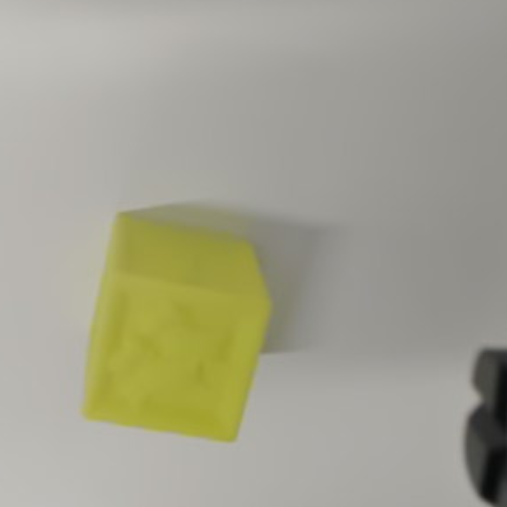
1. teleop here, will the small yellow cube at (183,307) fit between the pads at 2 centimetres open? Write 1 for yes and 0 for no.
0
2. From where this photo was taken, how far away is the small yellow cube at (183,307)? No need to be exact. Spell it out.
twenty-nine centimetres
